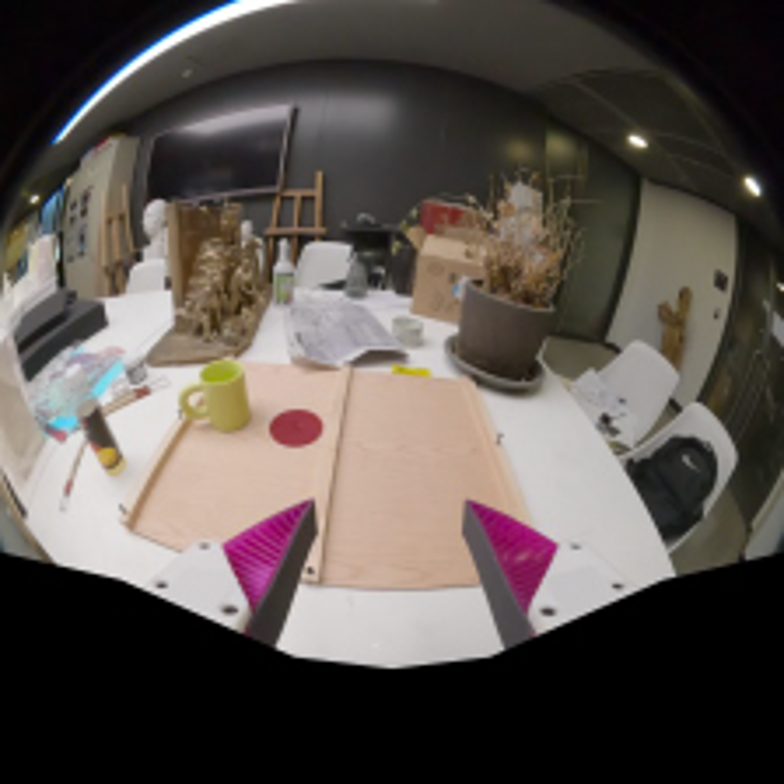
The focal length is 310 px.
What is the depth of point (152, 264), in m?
1.39
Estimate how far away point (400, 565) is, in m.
0.32
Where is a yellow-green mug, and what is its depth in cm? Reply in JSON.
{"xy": [222, 397], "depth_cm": 41.4}
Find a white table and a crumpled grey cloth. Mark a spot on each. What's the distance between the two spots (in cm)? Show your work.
White table: pixel (386, 617), depth ≈ 26.0 cm
Crumpled grey cloth: pixel (351, 334), depth ≈ 79.3 cm
Offset in the image plane ≈ 40.6 cm
Depth offset = 79.3 - 26.0 = 53.3 cm
Total distance = sqrt(offset in the image plane^2 + depth offset^2) = sqrt(40.6^2 + 53.3^2) = 67.0 cm
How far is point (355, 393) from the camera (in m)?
0.60
